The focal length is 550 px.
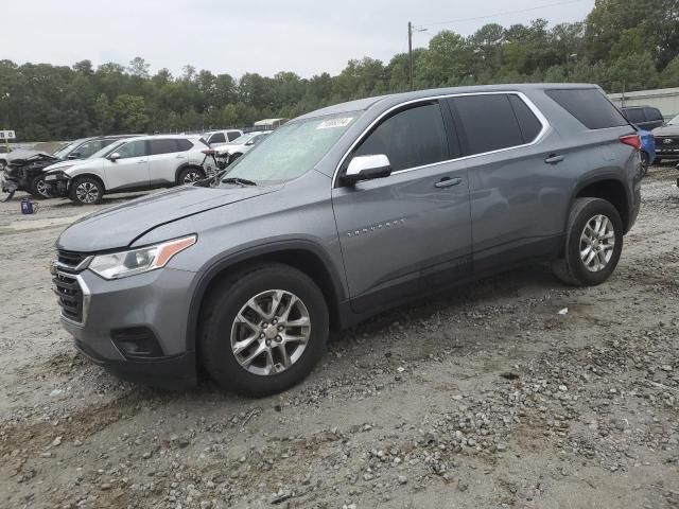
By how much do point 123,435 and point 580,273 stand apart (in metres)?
3.90

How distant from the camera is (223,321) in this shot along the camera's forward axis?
309cm

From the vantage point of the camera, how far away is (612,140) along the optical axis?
16.4ft

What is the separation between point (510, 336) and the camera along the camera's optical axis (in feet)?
13.5

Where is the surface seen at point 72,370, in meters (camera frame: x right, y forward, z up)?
(-1.94, 4.03, -0.84)

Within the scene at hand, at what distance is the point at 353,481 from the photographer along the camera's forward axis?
261 centimetres

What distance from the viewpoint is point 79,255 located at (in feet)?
10.3

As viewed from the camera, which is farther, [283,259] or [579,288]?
[579,288]

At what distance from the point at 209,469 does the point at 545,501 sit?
1597 millimetres

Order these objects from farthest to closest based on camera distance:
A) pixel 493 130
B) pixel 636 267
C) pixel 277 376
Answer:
pixel 636 267 → pixel 493 130 → pixel 277 376

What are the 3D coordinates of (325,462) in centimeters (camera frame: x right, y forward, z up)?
(-7, 277, -104)

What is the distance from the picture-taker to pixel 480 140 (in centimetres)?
430

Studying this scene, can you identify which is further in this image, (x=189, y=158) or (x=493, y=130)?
(x=189, y=158)

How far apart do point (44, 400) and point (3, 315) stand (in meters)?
2.28

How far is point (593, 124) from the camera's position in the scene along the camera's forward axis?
499 centimetres

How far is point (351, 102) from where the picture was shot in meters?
4.34

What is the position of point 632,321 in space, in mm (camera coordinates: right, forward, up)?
(2243, 4242, -515)

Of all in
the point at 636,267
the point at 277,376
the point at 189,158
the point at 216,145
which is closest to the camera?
the point at 277,376

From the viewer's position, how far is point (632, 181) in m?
5.16

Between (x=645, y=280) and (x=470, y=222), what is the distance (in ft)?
7.41

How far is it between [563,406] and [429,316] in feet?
5.27

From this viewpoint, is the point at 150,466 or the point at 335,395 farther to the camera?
the point at 335,395

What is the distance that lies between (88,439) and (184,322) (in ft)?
2.95
